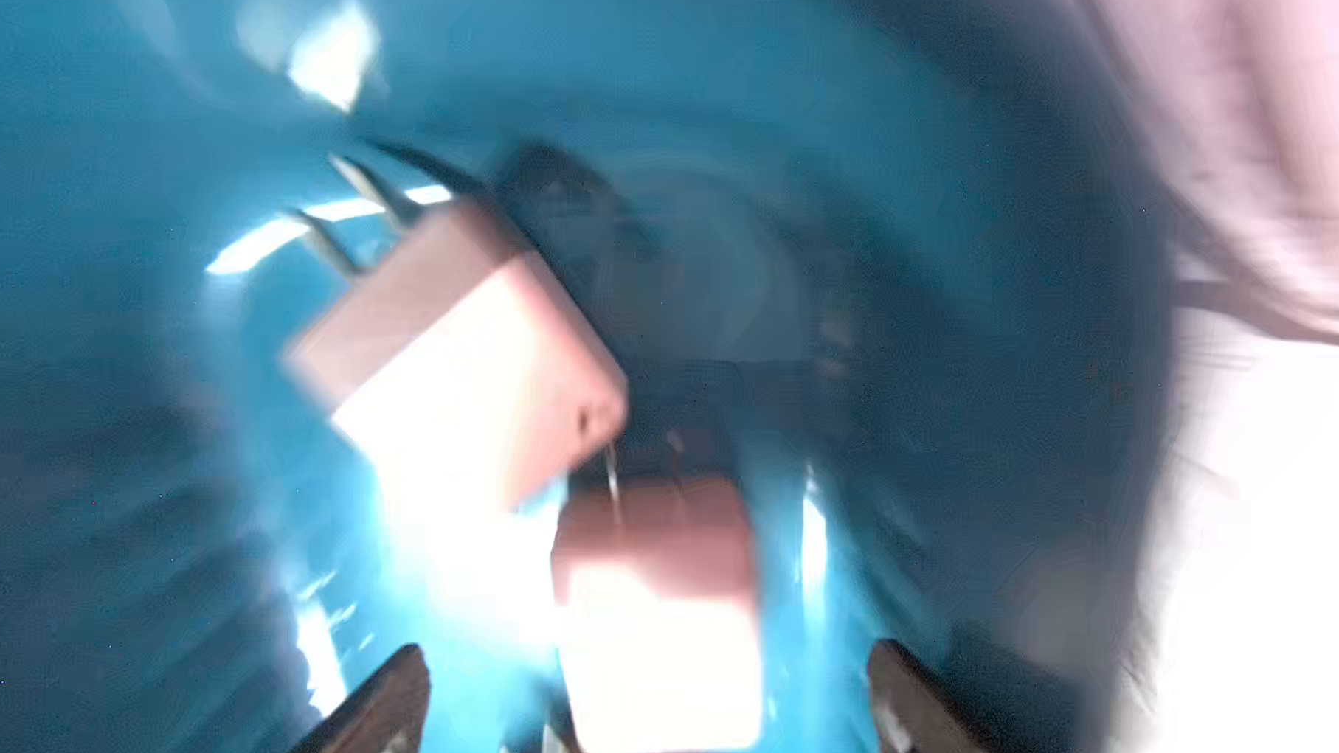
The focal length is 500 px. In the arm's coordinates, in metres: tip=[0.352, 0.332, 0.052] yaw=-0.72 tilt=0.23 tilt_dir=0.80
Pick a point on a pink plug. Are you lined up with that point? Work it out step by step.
Pink plug: pixel (662, 608)
Spot straight below the gripper: (653, 661)
Error right in the picture ≈ 0.001 m
Error up in the picture ≈ 0.011 m
Picture right, in the arm's axes = (cos(yaw), sin(yaw)) = (cos(-0.72), sin(-0.72)) = (0.752, -0.659)
Picture up, in the arm's axes = (-sin(yaw), cos(yaw)) = (0.659, 0.752)
Move = error right * picture right + error up * picture up = 0.001 * (0.752, -0.659) + 0.011 * (0.659, 0.752) = (0.008, 0.008) m
New position = tip + move = (0.352, 0.332) + (0.008, 0.008) = (0.360, 0.340) m
Distance to move = sqrt(0.008^2 + 0.008^2) = 0.011 m
Lined up (within 0.02 m)? 0.011 < 0.02, so yes
